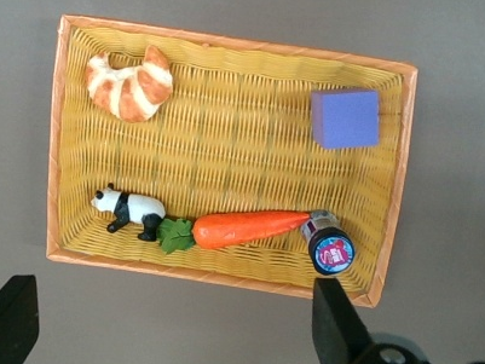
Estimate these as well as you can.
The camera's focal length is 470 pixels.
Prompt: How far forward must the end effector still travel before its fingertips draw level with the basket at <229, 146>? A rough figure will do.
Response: Moving straight along its axis, the tool tip reaches the level of the basket at <229, 146> after 42 centimetres.

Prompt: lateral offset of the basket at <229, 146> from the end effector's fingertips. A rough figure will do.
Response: The left/right displacement of the basket at <229, 146> relative to the tool tip is 4 centimetres to the right.

